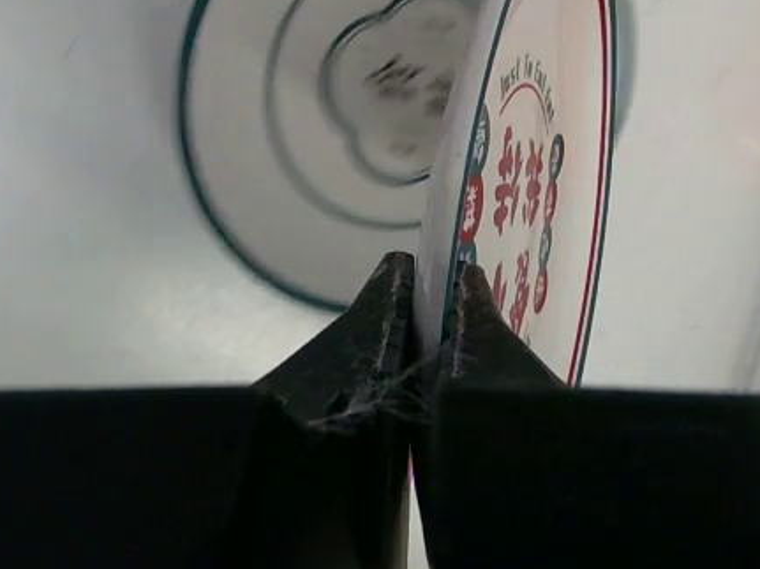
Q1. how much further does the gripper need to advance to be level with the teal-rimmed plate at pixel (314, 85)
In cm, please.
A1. 10.9 centimetres

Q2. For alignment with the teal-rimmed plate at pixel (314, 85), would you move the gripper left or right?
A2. left

